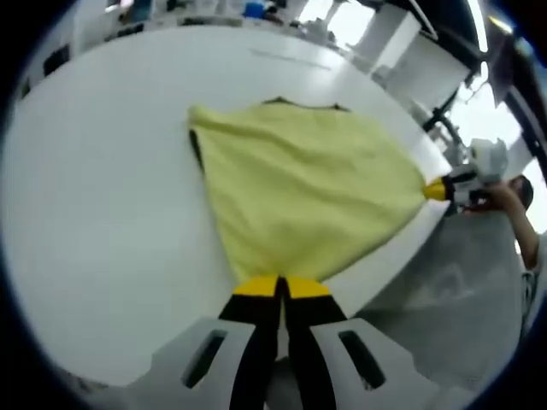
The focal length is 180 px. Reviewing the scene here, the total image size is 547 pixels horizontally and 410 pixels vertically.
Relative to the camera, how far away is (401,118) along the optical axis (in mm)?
501

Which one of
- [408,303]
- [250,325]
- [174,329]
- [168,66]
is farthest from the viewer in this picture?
[168,66]

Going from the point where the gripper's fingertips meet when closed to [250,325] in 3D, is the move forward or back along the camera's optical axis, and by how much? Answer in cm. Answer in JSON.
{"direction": "back", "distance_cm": 6.4}

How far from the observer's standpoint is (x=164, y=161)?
14.0 centimetres

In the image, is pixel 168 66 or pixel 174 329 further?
pixel 168 66

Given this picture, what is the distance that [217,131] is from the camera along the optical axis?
0.550 feet

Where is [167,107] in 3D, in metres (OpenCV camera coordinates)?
(-0.142, -0.116, 0.174)

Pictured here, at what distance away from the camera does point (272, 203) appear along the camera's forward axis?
0.146 meters

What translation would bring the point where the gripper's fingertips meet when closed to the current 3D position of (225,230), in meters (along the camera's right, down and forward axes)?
(-0.037, -0.029, 0.002)

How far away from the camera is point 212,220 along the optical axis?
0.427 ft

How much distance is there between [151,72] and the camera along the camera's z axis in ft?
0.683

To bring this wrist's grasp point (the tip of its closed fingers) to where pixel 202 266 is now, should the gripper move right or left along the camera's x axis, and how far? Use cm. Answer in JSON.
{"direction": "left", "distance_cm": 5.1}

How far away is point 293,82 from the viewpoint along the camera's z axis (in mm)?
313

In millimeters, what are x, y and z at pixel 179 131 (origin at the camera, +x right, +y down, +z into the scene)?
(-106, -73, 162)

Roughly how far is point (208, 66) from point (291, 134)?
0.243m

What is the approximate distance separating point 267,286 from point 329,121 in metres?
0.250

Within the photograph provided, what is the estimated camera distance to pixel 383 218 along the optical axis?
179 mm

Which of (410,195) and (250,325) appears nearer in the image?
(250,325)

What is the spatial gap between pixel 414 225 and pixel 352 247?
0.475ft

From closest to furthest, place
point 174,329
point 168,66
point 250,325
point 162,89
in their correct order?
1. point 250,325
2. point 174,329
3. point 162,89
4. point 168,66

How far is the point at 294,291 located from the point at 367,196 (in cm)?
13.9

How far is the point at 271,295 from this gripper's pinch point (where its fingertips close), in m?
0.039

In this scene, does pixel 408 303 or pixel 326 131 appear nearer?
pixel 408 303

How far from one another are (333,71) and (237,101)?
0.491m

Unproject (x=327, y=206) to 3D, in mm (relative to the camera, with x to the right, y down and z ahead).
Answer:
(43, 6, 162)

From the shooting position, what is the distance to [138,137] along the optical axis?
0.461 ft

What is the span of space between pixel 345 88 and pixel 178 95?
16.90 inches
